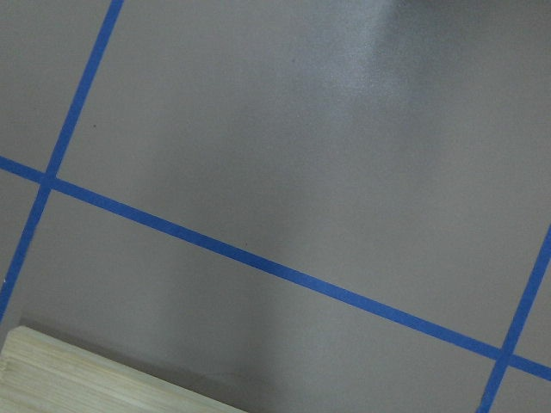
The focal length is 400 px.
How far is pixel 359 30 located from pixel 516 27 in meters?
0.128

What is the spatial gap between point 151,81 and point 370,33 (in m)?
0.187

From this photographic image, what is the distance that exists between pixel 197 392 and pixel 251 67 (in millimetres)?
274

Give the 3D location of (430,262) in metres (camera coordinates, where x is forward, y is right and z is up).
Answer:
(0.325, 0.125, -0.047)

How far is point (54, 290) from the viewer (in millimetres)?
334

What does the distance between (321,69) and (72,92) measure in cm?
21.0

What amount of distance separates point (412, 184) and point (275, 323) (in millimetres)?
161

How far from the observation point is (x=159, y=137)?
1.093 feet

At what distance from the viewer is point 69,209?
33.5 cm

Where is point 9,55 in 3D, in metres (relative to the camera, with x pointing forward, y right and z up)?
(0.338, -0.229, 0.128)

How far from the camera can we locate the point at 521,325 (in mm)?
322

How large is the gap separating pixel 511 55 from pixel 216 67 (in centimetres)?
24.3

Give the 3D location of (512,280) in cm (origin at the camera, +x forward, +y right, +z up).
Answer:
(32.3, 19.2, -6.2)

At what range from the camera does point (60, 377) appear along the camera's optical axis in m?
0.316

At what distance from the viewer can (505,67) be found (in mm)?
325

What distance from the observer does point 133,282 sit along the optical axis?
0.332 metres

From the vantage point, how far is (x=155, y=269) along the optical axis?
1.089 feet

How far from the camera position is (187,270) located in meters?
0.331
